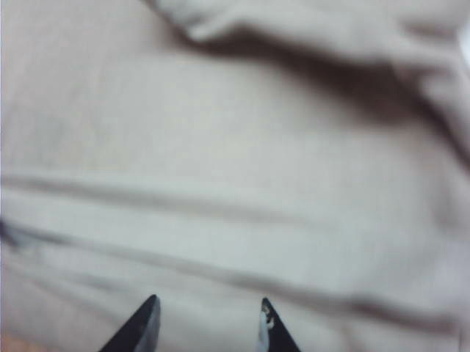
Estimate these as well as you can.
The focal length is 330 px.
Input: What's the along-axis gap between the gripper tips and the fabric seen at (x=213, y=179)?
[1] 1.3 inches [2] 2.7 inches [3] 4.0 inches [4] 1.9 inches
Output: 3
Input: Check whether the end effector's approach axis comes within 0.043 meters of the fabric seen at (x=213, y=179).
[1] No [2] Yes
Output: 2
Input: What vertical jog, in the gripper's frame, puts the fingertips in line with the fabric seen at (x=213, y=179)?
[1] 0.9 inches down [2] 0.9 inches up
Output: 1
